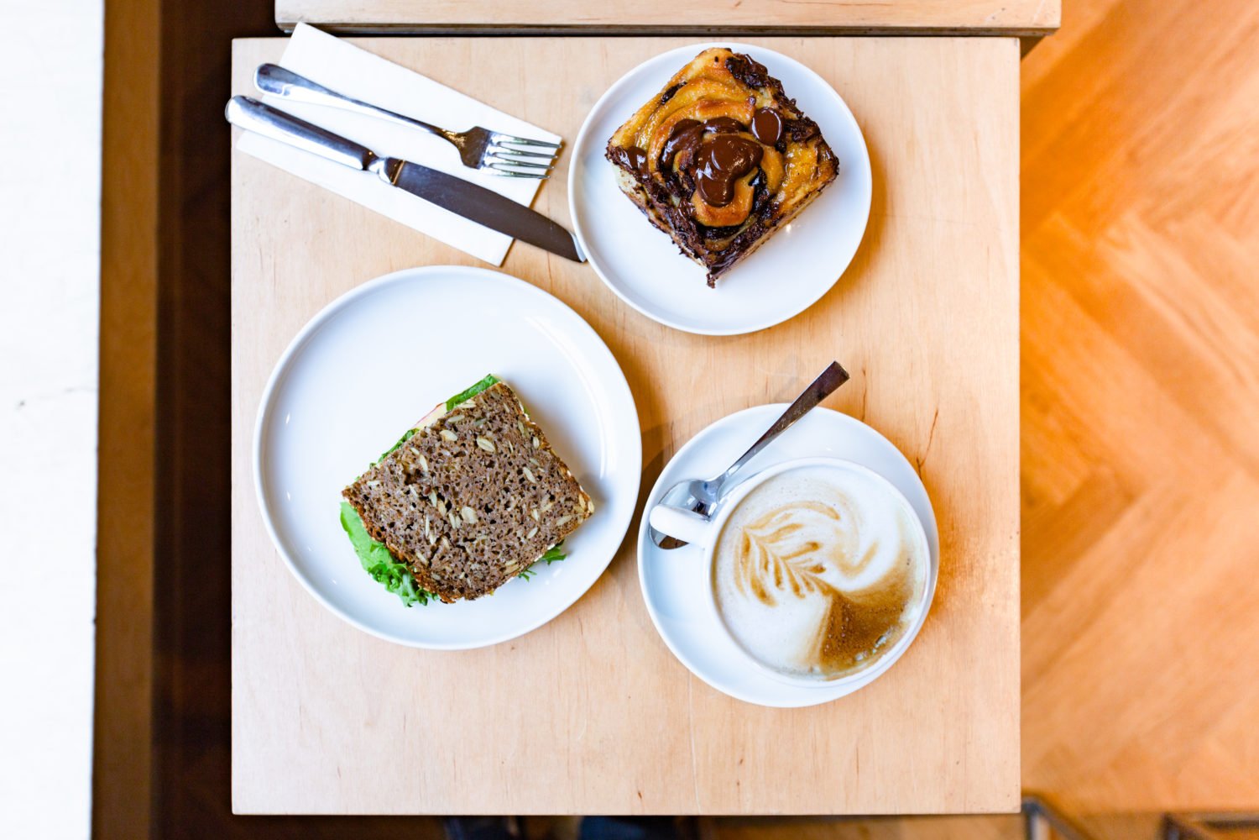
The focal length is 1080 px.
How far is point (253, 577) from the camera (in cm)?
62.0
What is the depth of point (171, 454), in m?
0.770
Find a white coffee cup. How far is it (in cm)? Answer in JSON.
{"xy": [730, 505], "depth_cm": 52.0}
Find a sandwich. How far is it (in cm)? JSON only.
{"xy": [465, 501], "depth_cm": 59.6}
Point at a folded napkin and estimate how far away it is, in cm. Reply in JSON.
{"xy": [393, 138], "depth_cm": 61.2}
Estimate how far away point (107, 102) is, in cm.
69.6
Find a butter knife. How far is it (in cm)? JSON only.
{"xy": [408, 176], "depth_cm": 60.5}
